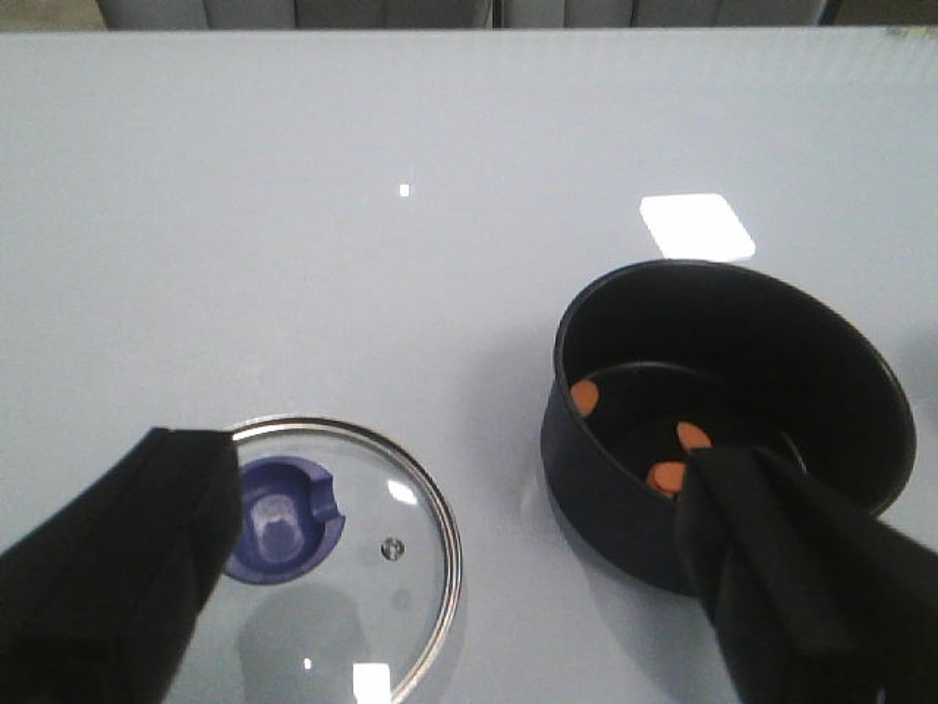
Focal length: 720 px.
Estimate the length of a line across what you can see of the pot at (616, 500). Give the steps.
Real span ≈ 17.9 cm
Edges: (545, 478), (867, 339)
Apparent span = sqrt((867 - 545)^2 + (478 - 339)^2) = 351 px
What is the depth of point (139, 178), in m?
0.56
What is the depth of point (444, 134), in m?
0.64
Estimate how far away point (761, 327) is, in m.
0.41
